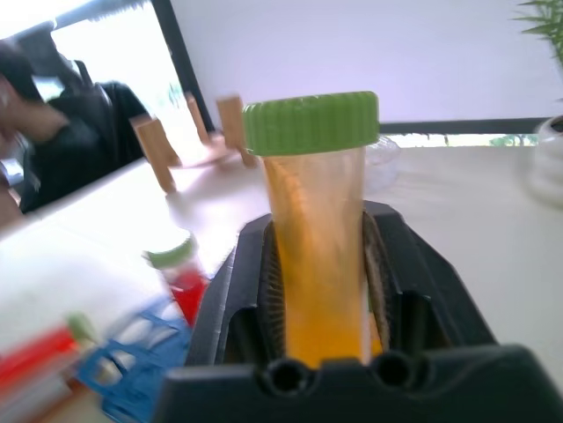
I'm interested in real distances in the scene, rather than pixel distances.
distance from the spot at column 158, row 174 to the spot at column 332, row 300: 62.2 cm.
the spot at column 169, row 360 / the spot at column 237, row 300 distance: 21.2 cm.
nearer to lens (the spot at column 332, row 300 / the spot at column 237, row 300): The spot at column 237, row 300.
